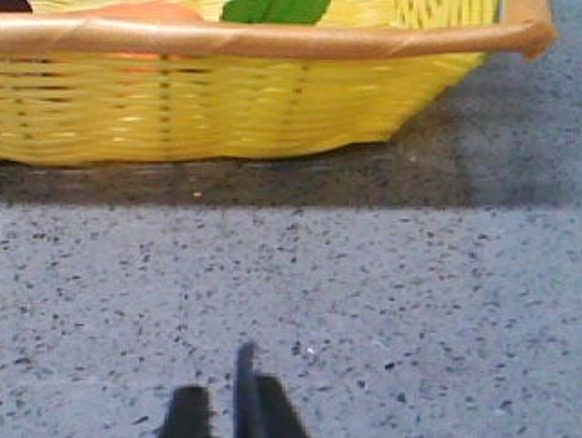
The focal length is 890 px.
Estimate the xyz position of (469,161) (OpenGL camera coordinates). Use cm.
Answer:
(6.1, 2.0, -31.2)

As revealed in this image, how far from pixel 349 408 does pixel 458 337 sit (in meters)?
0.04

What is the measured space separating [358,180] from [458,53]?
0.07 meters

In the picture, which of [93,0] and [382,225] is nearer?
[382,225]

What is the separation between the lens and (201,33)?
0.806ft

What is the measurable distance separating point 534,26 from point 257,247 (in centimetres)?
9.9

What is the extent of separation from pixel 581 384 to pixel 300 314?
71 mm

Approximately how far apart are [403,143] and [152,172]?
91 millimetres

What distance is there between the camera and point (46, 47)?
248mm

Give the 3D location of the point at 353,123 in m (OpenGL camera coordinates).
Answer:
(0.020, 0.030, -0.286)

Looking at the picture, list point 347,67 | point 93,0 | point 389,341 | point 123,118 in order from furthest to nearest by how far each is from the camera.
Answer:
point 93,0 → point 123,118 → point 347,67 → point 389,341

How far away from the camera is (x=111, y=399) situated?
21.4 cm

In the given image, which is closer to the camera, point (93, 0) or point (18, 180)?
point (18, 180)

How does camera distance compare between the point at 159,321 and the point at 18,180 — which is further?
the point at 18,180

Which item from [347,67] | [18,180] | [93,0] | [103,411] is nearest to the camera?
[103,411]

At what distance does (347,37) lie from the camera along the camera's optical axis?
0.25 meters

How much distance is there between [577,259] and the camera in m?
0.26

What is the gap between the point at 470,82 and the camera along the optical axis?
37.0cm

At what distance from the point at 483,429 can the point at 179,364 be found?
7.4cm

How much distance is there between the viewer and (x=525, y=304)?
245 millimetres

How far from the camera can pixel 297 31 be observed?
24.5 cm

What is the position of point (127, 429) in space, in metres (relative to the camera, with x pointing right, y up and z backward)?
(-0.038, -0.049, -0.206)

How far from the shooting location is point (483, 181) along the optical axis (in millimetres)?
301
